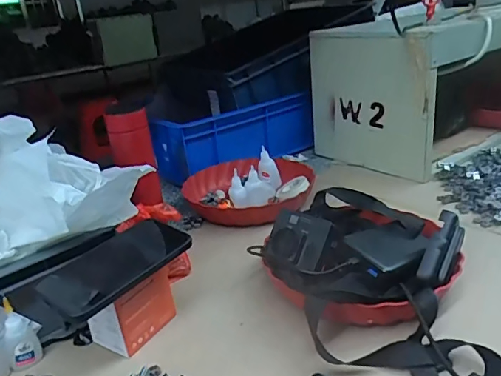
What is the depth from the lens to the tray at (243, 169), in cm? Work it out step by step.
Edges: (181, 193), (315, 176)
Physical size parallel to the image plane ≈ 25.5 cm
Size in the image = √((315 − 181)² + (193 − 176)²) = 135 px
Focal length ≈ 450 px
Depth = focal length × physical size ÷ size in the image = 450 × 25.5 ÷ 135 = 85.0 cm
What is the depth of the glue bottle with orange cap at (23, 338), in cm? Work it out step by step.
Edges: (6, 297), (13, 371)
Physical size parallel to the image plane ≈ 8.1 cm
Size in the image = √((13 − 6)² + (371 − 297)²) = 74 px
Depth = focal length × physical size ÷ size in the image = 450 × 8.1 ÷ 74 = 49.3 cm
